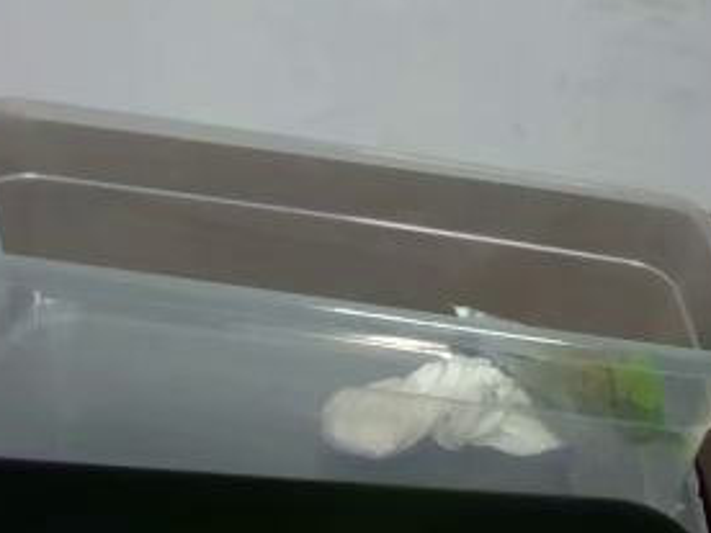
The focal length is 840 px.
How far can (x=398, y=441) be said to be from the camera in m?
0.277

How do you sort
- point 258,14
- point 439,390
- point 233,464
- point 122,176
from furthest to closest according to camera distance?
point 258,14 > point 122,176 > point 233,464 > point 439,390

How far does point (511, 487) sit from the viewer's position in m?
0.281

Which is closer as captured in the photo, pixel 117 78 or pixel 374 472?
pixel 374 472

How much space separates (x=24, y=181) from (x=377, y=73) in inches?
10.51

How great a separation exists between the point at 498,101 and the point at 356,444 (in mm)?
352

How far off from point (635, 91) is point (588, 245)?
236 mm

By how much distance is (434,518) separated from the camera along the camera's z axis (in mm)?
272

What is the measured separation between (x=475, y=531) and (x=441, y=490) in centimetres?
2.0

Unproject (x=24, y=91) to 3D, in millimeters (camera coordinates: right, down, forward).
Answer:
(-226, -120, 621)

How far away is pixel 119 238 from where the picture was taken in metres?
0.396

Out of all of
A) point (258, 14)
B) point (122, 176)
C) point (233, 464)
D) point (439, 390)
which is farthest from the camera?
point (258, 14)

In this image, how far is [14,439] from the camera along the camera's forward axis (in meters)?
0.305

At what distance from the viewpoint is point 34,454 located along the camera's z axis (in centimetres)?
30.6

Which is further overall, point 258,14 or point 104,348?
point 258,14

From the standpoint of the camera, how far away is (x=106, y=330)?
0.893ft

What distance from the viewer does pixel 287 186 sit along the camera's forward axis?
37.5cm

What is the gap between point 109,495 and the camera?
273 mm

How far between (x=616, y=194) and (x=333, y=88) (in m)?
0.280

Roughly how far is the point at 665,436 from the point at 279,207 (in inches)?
7.69

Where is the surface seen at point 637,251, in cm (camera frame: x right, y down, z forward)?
(12.4, -0.7, 35.6)

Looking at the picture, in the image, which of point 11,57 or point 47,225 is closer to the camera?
point 47,225

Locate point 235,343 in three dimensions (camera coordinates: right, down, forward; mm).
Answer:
(-36, 24, 267)
